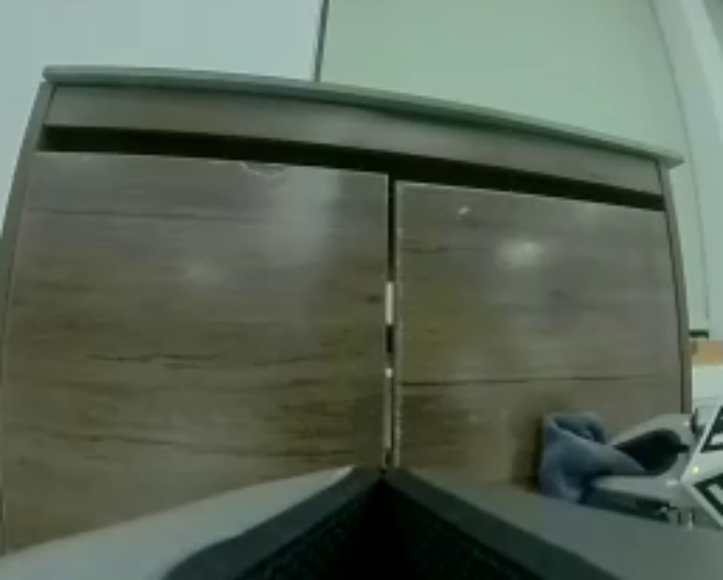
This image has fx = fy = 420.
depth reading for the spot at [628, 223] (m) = 0.455
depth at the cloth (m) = 0.371
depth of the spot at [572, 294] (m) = 0.428
